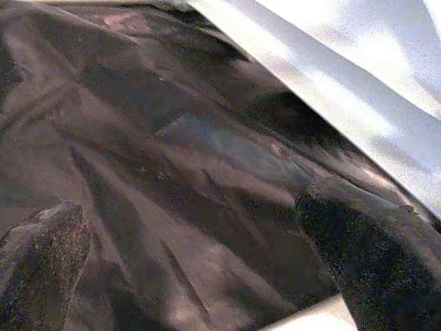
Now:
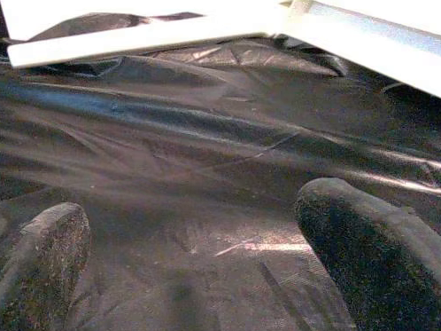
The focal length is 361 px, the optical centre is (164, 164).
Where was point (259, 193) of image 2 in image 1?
[169, 180]
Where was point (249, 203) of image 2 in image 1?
[159, 191]
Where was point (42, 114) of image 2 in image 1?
out of view
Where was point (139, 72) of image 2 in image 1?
[37, 36]
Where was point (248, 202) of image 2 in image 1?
[158, 190]
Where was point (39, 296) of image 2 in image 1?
on the gripper
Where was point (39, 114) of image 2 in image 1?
out of view
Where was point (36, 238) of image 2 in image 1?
on the gripper
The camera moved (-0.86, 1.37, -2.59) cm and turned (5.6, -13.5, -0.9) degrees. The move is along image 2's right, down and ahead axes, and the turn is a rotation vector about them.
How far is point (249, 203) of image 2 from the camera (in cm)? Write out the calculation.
Same point in image 1: (159, 191)
Lens distortion: small
With the camera's turn undone = (159, 191) rotated by (-5.6, 13.5, 0.9) degrees = (245, 229)
Parallax in y = 229 - 203 = 26 px
Pixels from centre = 229 - 164 = 65 px
Depth = (focal length · move down - pixels from centre · move ahead) / parallax = (361 · 1.37 - 65 · (-2.59)) / 26 = (494.57 - (-168.35)) / 26 = 662.92 / 26 = 25.5 cm
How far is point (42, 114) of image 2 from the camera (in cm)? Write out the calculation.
Same point in image 1: out of view, so can't triangulate
Depth ≈ 34.7 cm
